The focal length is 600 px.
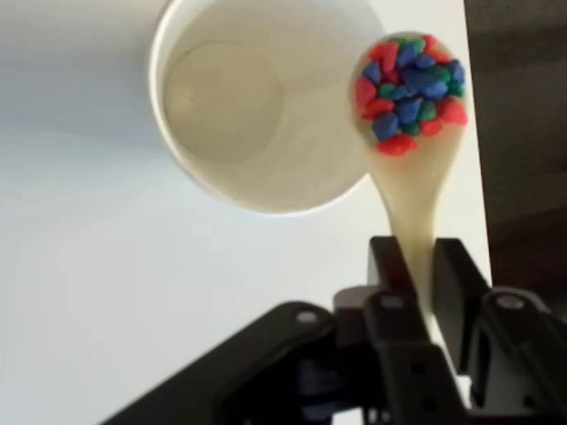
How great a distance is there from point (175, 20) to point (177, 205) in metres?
0.132

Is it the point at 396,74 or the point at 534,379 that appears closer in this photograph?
the point at 534,379

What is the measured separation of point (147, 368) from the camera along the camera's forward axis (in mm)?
319

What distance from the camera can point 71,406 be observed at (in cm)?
31.0

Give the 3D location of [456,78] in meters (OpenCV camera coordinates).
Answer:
(0.050, -0.039, 0.170)

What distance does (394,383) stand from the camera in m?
0.094

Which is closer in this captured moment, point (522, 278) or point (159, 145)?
point (159, 145)

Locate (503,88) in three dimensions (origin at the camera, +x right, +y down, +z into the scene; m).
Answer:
(0.430, -0.241, 1.152)

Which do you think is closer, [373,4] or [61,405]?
[61,405]

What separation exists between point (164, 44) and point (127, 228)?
131 millimetres

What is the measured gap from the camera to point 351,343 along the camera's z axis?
0.121 metres

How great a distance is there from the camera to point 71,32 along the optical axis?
28.8cm

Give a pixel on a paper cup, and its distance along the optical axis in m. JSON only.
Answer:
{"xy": [310, 127], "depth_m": 0.270}

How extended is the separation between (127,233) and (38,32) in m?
0.103

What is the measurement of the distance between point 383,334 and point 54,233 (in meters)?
0.225

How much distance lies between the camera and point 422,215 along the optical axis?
164 mm

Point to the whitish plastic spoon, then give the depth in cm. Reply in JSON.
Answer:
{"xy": [420, 184], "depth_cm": 16.6}

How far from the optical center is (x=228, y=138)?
306mm

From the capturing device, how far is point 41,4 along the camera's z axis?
0.928 feet
